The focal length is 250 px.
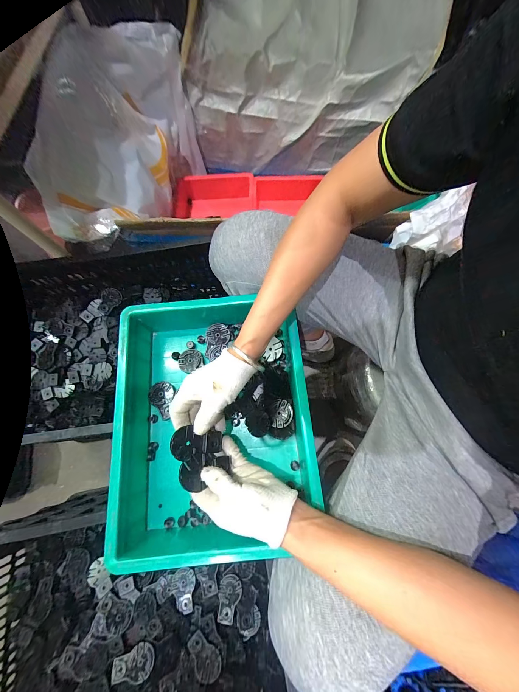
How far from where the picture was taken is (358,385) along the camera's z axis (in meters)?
0.564

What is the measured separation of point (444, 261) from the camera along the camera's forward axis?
405mm

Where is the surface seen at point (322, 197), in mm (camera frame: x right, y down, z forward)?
(71, -170, 286)

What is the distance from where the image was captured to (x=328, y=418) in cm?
68.9

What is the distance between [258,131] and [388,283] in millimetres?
708

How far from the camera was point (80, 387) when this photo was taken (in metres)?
0.544

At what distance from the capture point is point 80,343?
564 mm

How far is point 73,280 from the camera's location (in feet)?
1.833

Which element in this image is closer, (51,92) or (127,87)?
(51,92)

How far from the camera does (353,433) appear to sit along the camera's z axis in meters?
0.662

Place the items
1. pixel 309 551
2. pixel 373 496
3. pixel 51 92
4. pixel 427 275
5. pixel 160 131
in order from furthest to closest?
pixel 160 131 > pixel 51 92 > pixel 427 275 > pixel 373 496 > pixel 309 551

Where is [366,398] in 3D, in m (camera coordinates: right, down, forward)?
(0.225, 0.110, 0.528)

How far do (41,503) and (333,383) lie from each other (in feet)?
2.697

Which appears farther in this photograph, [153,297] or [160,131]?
[160,131]

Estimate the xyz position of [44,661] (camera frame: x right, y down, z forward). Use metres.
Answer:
(-0.370, 0.544, 0.431)

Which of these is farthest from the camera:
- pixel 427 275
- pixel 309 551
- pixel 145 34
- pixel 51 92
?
pixel 145 34

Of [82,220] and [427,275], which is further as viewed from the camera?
[82,220]

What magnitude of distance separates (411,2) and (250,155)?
1.604 feet

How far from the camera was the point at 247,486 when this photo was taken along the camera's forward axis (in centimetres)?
27.8

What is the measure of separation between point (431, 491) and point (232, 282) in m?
0.376

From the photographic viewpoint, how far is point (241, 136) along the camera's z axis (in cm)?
78.5

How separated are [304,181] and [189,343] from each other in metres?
0.720

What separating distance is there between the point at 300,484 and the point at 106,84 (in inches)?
37.86
